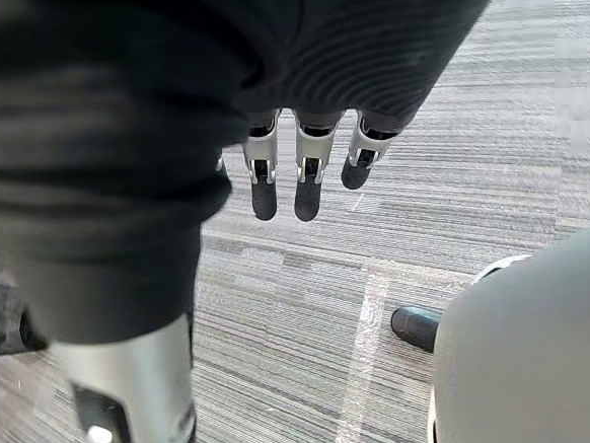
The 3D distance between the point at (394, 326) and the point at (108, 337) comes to 53.0 cm.
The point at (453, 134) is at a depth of 57.0 cm.
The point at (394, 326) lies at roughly 51.4 cm from the camera.
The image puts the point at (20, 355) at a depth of 87.3 cm.
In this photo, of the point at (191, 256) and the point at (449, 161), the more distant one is the point at (449, 161).
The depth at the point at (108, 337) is 4.7 cm.
